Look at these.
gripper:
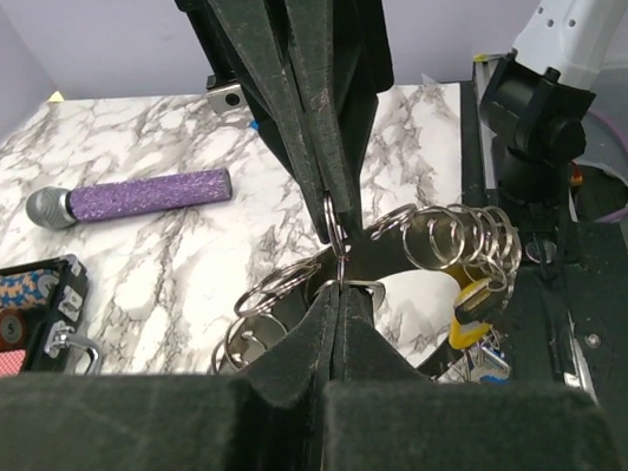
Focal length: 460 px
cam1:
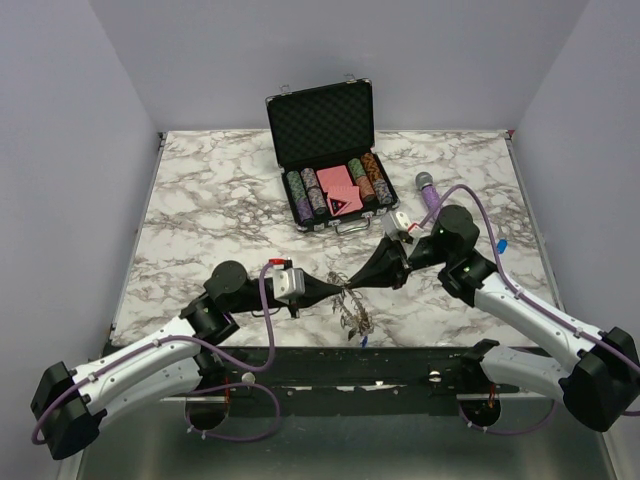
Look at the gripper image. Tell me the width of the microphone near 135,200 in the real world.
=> 0.043m.
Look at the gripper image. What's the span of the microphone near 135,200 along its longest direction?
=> 0.237m.
